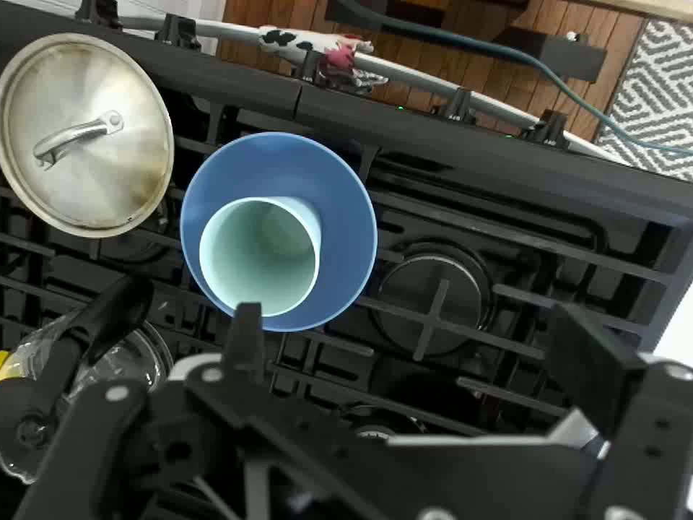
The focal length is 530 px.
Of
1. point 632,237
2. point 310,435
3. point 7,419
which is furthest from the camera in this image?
point 632,237

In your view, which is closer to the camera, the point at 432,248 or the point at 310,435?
the point at 310,435

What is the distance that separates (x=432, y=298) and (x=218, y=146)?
25.6cm

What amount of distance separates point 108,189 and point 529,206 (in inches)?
16.25

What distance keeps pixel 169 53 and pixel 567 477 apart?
495 mm

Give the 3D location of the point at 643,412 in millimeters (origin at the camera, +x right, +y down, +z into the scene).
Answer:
(53, 27, 99)

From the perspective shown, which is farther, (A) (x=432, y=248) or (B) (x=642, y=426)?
(A) (x=432, y=248)

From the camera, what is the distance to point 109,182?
51.7cm

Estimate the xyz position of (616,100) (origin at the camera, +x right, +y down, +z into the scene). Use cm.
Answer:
(65.9, -39.2, 135.6)

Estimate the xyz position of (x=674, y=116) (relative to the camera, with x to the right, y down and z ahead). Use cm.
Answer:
(78.5, -34.5, 134.2)

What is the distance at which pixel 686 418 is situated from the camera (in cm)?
9.8

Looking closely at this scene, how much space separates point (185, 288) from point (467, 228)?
0.292 m

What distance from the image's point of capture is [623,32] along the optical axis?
1.339 metres

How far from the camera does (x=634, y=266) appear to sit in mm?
491

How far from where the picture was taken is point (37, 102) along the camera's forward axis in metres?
0.504

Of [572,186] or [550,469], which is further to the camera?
[572,186]

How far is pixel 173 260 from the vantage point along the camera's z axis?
546 millimetres

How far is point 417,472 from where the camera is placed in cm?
8.5

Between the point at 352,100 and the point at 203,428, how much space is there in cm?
41.5

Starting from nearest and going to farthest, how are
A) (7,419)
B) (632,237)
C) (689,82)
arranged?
(7,419)
(632,237)
(689,82)

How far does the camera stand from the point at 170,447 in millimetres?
110

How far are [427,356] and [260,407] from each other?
0.465m

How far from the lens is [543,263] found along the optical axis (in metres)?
0.524
